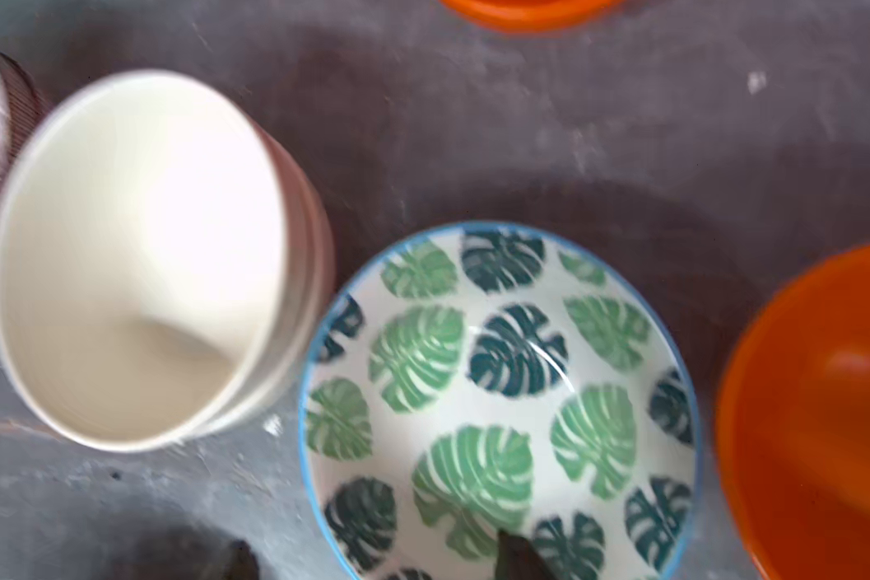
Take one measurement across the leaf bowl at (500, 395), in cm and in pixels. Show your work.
Physical size ~ 12.1 cm
Edges: (303, 467), (695, 404)
Apparent size = sqrt((695 - 303)**2 + (467 - 404)**2) = 397 px
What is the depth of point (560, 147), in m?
0.238
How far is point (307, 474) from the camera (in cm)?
18.3
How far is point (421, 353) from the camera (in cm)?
22.2
